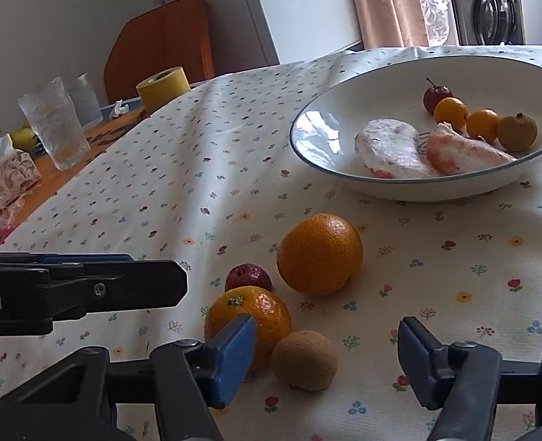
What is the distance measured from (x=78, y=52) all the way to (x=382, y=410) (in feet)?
4.661

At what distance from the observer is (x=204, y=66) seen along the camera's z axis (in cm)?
109.4

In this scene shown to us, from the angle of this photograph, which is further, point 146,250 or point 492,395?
point 146,250

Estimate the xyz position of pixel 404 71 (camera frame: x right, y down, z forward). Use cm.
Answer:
(11.3, -12.9, 34.7)

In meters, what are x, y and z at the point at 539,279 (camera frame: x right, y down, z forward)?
(0.123, 0.028, 0.172)

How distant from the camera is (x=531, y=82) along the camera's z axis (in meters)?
0.272

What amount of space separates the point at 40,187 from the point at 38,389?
544 mm

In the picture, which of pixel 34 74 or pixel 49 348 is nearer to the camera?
pixel 49 348

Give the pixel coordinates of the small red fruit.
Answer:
[248,278]

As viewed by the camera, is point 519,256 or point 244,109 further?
point 244,109

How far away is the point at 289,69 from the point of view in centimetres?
58.5

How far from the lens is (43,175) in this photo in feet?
1.944

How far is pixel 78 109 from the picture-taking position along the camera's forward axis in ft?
2.344

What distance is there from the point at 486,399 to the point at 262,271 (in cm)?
16.6

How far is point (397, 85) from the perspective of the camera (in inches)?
13.62

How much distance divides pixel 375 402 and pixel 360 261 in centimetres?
7.1

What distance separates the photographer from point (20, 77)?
1.143 meters

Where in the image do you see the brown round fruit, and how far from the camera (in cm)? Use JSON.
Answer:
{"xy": [305, 359], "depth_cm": 16.7}

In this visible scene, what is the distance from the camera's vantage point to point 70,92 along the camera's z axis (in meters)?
0.695
